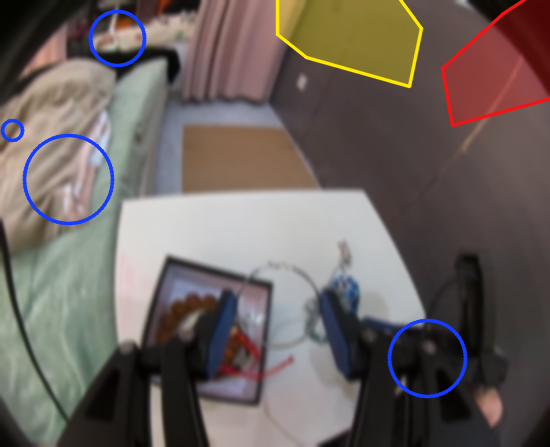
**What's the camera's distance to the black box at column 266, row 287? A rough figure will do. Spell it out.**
One hundred ninety-three millimetres.

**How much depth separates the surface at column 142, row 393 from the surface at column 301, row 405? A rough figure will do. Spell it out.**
One hundred thirty-three millimetres.

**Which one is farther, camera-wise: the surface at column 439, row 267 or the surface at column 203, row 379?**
The surface at column 439, row 267.

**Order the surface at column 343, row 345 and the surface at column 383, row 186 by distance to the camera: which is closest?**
The surface at column 343, row 345.

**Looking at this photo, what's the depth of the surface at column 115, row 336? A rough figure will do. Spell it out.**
One hundred sixty-eight millimetres.

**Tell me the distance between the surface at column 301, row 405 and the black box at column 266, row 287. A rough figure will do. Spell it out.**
One hundred forty-five millimetres.

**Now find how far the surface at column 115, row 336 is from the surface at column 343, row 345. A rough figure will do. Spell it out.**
Two hundred thirty-seven millimetres.

